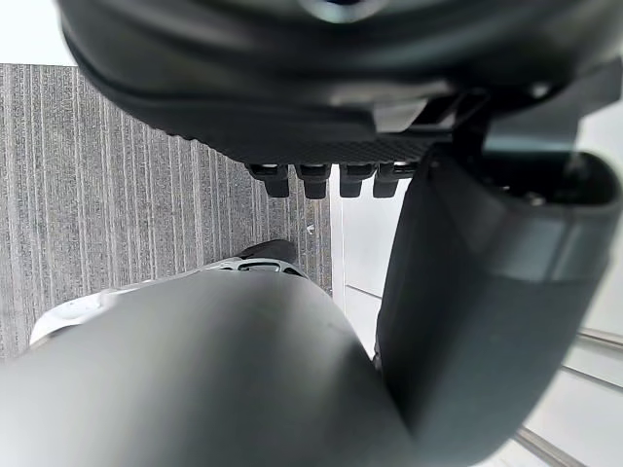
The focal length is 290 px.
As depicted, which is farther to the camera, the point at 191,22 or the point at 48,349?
the point at 48,349

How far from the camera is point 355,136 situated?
0.068 m

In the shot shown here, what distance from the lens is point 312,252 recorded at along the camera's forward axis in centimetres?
64.8

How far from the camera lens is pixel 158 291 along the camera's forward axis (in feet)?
0.433

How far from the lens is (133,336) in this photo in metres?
0.095

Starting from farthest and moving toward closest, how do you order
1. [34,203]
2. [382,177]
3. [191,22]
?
[34,203]
[382,177]
[191,22]

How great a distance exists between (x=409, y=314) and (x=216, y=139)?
6.6cm

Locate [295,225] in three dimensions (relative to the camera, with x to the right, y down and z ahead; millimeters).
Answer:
(-69, -45, 633)

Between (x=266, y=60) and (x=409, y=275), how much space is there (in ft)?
0.163

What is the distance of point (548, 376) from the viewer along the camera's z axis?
0.057 m

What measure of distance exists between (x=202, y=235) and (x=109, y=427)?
0.562 meters

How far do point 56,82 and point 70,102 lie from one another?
0.043 meters

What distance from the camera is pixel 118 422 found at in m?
0.063

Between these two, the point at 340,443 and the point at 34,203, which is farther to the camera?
the point at 34,203

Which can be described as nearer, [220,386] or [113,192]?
[220,386]

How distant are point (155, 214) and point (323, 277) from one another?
0.365 m

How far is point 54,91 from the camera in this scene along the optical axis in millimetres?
513

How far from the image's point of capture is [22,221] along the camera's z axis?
50.7cm

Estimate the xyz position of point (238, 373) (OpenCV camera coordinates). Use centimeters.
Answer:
(-2.3, 3.3, 7.6)

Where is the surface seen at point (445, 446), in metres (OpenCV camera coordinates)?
(0.028, 0.047, 0.068)

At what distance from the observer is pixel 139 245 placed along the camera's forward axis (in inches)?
21.82

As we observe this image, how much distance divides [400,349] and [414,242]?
0.026 m

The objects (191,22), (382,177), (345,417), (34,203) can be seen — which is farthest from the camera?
(34,203)
